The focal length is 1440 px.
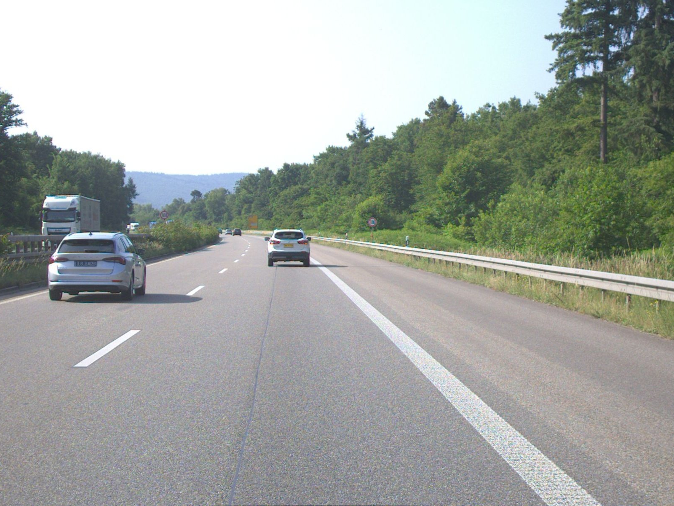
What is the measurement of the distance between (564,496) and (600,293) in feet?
65.6

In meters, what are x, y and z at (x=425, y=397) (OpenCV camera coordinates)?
(0.83, 1.35, 13.58)

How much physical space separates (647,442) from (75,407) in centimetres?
491

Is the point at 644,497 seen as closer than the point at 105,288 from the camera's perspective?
Yes

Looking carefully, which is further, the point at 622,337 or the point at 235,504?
the point at 622,337

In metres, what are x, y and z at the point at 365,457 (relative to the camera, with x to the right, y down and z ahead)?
(0.19, 1.39, 9.91)

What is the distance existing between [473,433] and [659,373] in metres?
5.30

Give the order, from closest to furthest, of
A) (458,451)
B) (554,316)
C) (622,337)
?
(458,451), (622,337), (554,316)

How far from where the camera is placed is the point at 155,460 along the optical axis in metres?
9.75

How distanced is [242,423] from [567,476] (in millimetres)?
3286

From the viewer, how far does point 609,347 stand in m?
19.5

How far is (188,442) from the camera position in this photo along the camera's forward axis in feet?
34.7

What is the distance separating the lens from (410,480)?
908cm

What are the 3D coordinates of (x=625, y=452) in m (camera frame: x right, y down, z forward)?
(2.04, 1.40, 10.25)

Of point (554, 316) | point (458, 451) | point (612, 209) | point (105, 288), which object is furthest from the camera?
point (612, 209)

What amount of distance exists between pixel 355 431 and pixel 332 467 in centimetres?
180

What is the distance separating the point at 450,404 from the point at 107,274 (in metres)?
16.5

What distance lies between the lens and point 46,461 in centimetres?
970

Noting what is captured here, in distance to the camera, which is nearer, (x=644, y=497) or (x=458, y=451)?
(x=644, y=497)

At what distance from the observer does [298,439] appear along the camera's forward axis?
1069 cm

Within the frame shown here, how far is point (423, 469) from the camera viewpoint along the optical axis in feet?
30.9

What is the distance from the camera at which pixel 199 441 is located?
10555 mm

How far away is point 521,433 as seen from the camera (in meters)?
11.2
